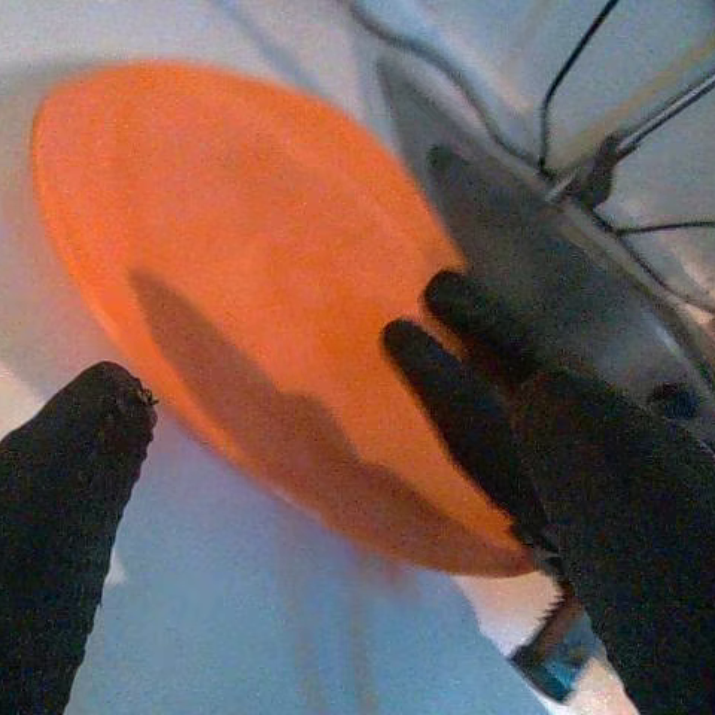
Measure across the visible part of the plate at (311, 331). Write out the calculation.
Real span ≈ 21.1 cm
Edges: (125, 66), (483, 575)
Apparent span = sqrt((483 - 125)^2 + (575 - 66)^2) = 622 px
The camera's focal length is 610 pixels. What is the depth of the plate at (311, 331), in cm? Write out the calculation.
Distance = focal length * real span / apparent span = 610 * 21.1 / 622 = 20.7 cm
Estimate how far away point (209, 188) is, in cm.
22.3
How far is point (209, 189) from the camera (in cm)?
22.3
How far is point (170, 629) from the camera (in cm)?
13.5
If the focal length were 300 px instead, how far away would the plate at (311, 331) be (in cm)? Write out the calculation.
Distance = focal length * real span / apparent span = 300 * 21.1 / 622 = 10.2 cm
